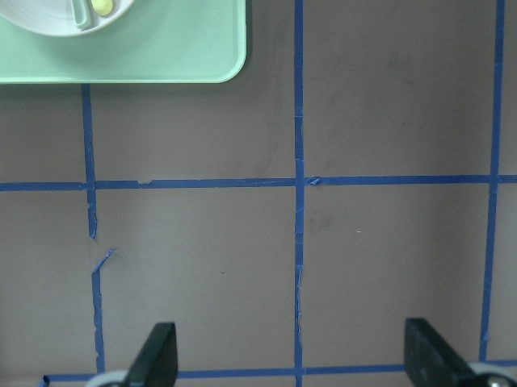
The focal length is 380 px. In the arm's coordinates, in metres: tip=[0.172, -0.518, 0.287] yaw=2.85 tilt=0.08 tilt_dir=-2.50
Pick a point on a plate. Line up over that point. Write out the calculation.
Plate: at (49, 18)
Where the gripper would land: (261, 232)
Error right in the picture: about -0.221 m
Error up in the picture: about 0.240 m
Picture right, in the arm's axes = (cos(yaw), sin(yaw)) = (cos(2.85), sin(2.85)) = (-0.958, 0.287)
Picture up, in the arm's axes = (-sin(yaw), cos(yaw)) = (-0.287, -0.958)
Move = error right * picture right + error up * picture up = -0.221 * (-0.958, 0.287) + 0.240 * (-0.287, -0.958) = (0.143, -0.293) m
New position = tip + move = (0.172, -0.518) + (0.143, -0.293) = (0.315, -0.811) m
Distance to move = sqrt(0.143^2 + (-0.293)^2) = 0.326 m
Lined up already (within 0.02 m)? 0.326 >= 0.02, so no
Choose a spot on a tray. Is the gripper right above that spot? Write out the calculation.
Tray: at (166, 40)
Where the gripper would land: (261, 232)
Error right in the picture: about -0.103 m
Error up in the picture: about 0.221 m
Picture right, in the arm's axes = (cos(yaw), sin(yaw)) = (cos(2.85), sin(2.85)) = (-0.958, 0.287)
Picture up, in the arm's axes = (-sin(yaw), cos(yaw)) = (-0.287, -0.958)
Move = error right * picture right + error up * picture up = -0.103 * (-0.958, 0.287) + 0.221 * (-0.287, -0.958) = (0.035, -0.241) m
New position = tip + move = (0.172, -0.518) + (0.035, -0.241) = (0.207, -0.759) m
Distance to move = sqrt(0.035^2 + (-0.241)^2) = 0.244 m
Lined up (within 0.02 m)? 0.244 >= 0.02, so no
